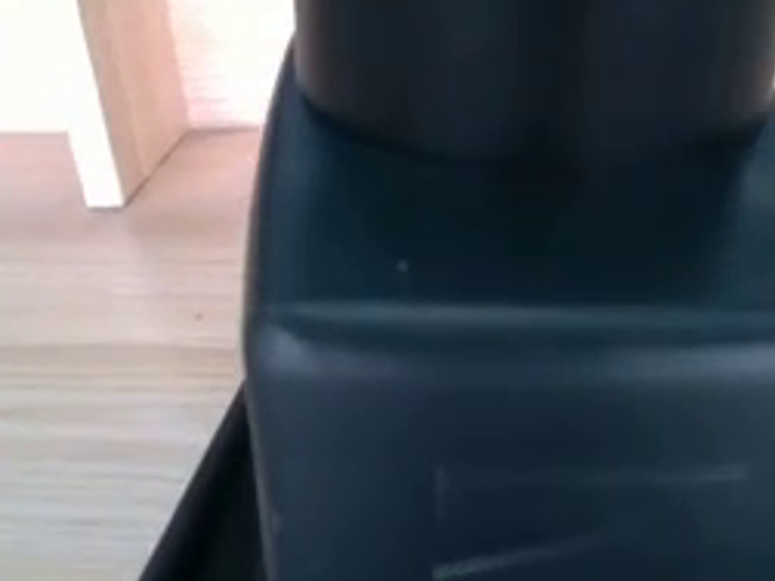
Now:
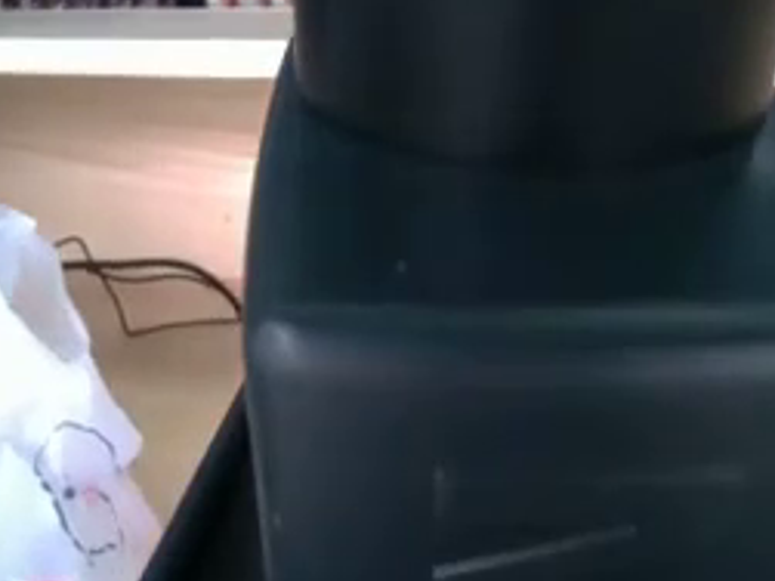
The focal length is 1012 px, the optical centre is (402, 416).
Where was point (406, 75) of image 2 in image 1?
on the gripper
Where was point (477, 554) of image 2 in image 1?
on the gripper
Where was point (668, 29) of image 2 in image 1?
on the gripper
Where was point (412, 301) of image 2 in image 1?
on the gripper
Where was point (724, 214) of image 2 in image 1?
on the gripper
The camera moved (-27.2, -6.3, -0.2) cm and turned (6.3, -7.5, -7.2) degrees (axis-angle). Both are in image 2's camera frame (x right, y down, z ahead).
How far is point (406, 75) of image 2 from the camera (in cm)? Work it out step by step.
Same point in image 1: it moves with the camera, so can't triangulate
Depth: about 5.6 cm
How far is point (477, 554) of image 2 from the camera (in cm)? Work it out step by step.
Same point in image 1: it moves with the camera, so can't triangulate
Depth: about 5.6 cm
